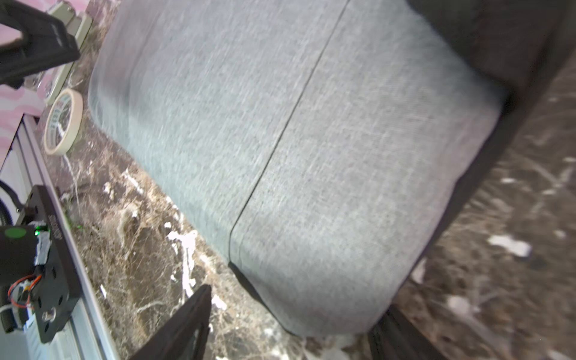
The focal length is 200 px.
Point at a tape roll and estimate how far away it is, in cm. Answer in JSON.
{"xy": [62, 121], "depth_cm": 30.0}
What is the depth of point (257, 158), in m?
0.100
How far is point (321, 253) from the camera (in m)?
0.084
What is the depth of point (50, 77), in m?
0.318
